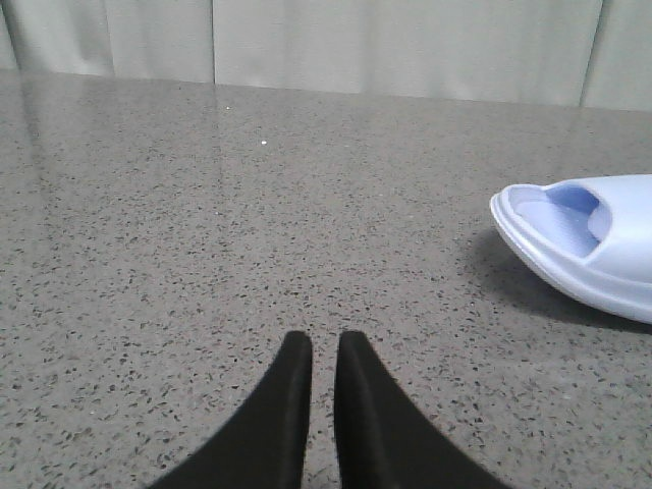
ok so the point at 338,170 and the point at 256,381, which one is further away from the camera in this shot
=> the point at 338,170
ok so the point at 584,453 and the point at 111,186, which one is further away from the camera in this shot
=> the point at 111,186
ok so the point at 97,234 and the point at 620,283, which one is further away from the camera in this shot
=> the point at 97,234
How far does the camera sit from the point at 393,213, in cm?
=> ~33.6 centimetres
